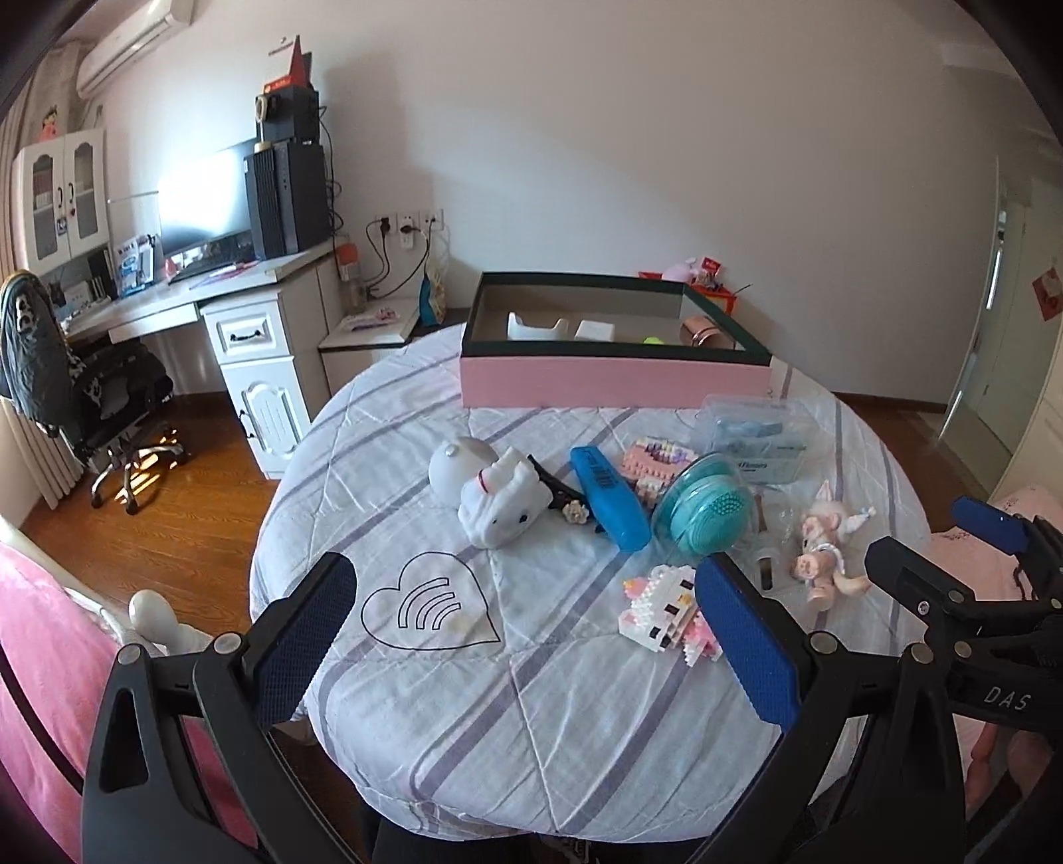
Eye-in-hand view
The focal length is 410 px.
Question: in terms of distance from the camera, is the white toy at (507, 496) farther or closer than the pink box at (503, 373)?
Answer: Closer.

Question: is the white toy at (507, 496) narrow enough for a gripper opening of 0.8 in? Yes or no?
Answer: No.

